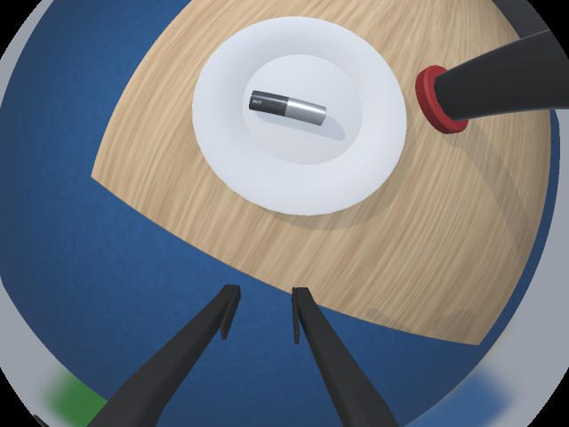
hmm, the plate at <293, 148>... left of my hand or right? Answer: right
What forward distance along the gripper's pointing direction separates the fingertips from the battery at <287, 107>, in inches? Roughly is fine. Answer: 2
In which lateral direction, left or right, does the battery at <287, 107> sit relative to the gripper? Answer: right
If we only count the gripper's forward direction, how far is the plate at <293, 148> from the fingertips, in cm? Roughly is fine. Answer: 7
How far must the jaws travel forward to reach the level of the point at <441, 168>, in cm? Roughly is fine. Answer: 8
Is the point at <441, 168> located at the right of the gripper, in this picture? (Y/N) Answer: Y
